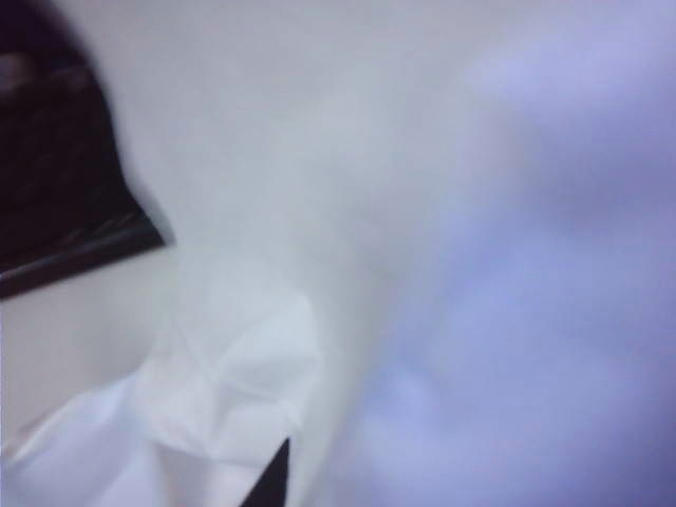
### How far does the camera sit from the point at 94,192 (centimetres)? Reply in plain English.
Along the camera's viewing axis, the point at 94,192 is 25.0 cm out.

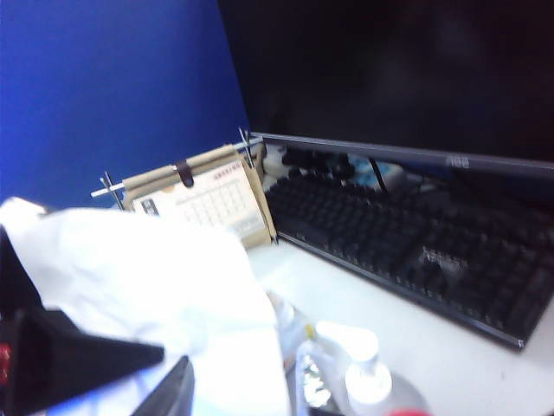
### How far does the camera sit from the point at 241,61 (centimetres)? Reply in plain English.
Along the camera's viewing axis, the point at 241,61 is 54.1 cm out.

